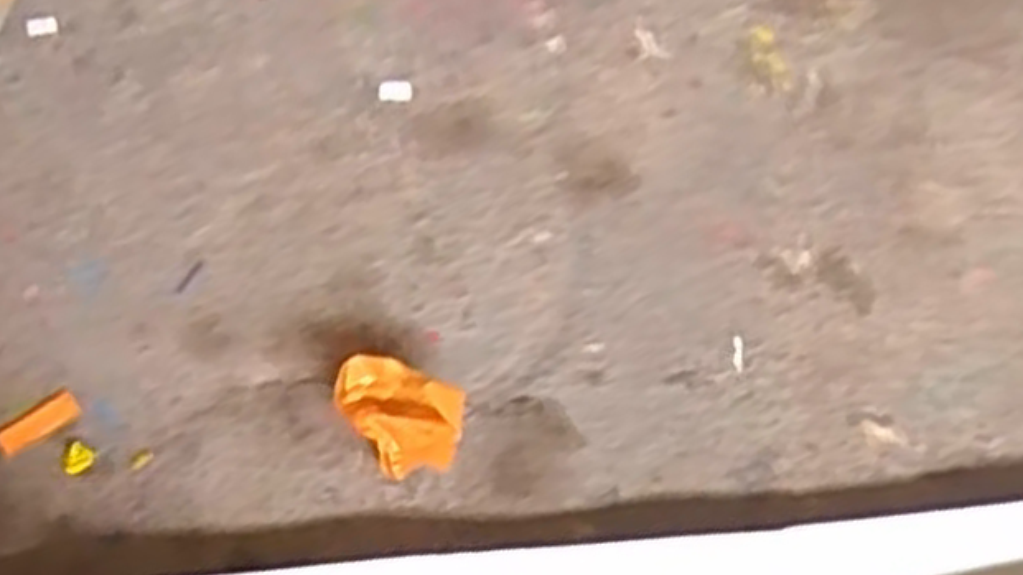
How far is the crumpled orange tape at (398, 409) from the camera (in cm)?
67.6
